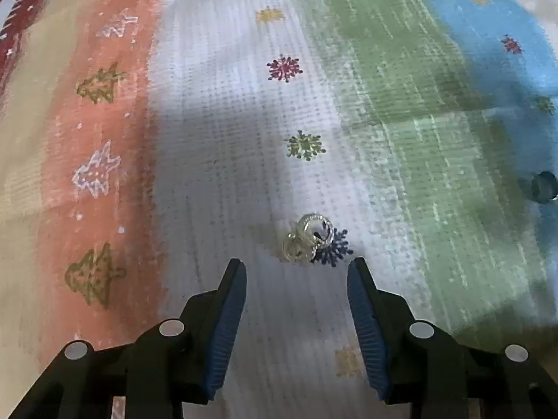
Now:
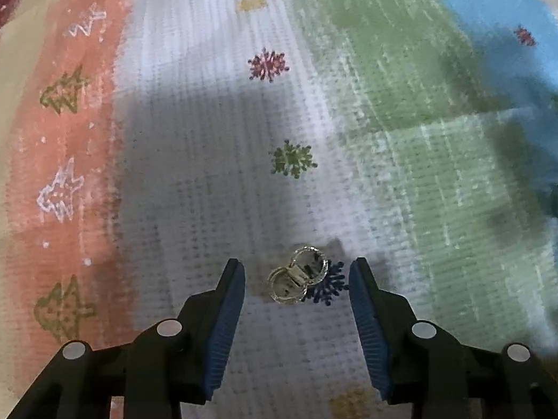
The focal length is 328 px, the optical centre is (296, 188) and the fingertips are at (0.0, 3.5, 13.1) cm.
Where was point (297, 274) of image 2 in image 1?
[308, 238]
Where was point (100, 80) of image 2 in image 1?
[135, 75]
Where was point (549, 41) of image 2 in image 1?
[534, 49]
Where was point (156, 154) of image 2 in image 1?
[188, 139]
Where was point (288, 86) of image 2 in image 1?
[302, 86]
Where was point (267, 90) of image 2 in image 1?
[284, 89]
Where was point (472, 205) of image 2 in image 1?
[458, 187]
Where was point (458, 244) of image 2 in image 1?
[446, 220]
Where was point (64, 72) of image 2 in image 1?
[99, 68]
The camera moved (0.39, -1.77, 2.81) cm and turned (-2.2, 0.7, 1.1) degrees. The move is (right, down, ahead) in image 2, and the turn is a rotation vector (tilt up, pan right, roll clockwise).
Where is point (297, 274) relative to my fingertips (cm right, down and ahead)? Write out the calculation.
In image 1: (308, 238)
Lens distortion: small
Corrected for the turn = (308, 238) rotated by (2.2, -0.7, -1.1) degrees = (305, 225)
Shift in y = 225 - 274 = -49 px
Pixels from centre = 225 - 188 = 37 px
Depth = (focal length × move down - pixels from centre × move ahead) / shift = (328 × (-1.77) - 37 × 2.81) / (-49) = (-580.56 - 103.97) / (-49) = -684.53 / (-49) = 14.0 cm
Right of the camera = (x - centre x) × depth / focal length = (297 - 296) × 14.0 / 328 = 0.0 cm
Down from the camera = (y - centre y) × depth / focal length = (274 - 188) × 14.0 / 328 = 3.7 cm
From the fingertips = (right, down, depth) - fingertips = (0.0, 3.7, 14.0) - (0.0, 3.5, 13.1) = (0.0, 0.2, 0.9) cm
Between the fingers? maybe
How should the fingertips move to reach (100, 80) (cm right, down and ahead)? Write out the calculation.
In image 1: (135, 75)
Lens distortion: too large to triangulate
Estimated depth ≈ 17.3 cm
Right of the camera ≈ -12.4 cm
Down from the camera ≈ -6.9 cm
From the fingertips = (right, down, depth) - fingertips = (-12.4, -6.9, 17.3) - (0.0, 3.5, 13.1) = (-12.4, -10.4, 4.2) cm
Between the fingers? no
